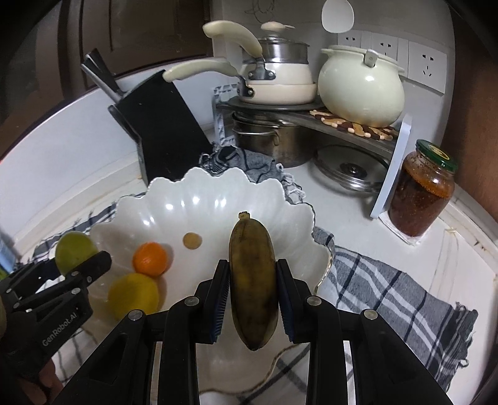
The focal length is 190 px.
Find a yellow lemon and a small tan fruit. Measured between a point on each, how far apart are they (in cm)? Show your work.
Yellow lemon: pixel (134, 294), depth: about 15.0 cm
Small tan fruit: pixel (192, 240), depth: about 23.6 cm
Gap across the image: about 5.9 cm
Depth gap = 23.6 - 15.0 = 8.6 cm
Straight-line distance = sqrt(gap across the image^2 + depth gap^2) = sqrt(5.9^2 + 8.6^2) = 10.4 cm
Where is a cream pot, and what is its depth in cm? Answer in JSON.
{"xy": [361, 87], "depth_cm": 20.0}
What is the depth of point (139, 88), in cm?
23.0
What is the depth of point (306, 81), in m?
0.296
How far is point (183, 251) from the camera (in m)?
0.247
